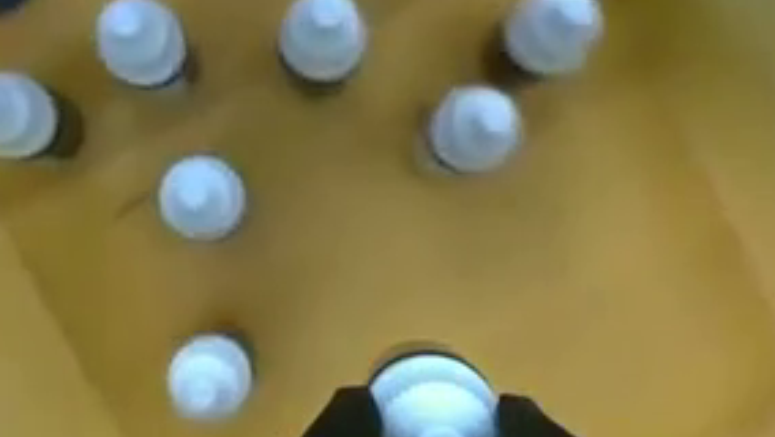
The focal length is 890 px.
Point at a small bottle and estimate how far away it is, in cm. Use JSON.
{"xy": [323, 36], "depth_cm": 17.7}
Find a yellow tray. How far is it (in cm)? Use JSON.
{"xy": [699, 279], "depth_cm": 23.4}
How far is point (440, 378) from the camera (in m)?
0.11
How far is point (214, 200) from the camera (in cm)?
17.9
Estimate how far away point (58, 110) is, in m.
0.20
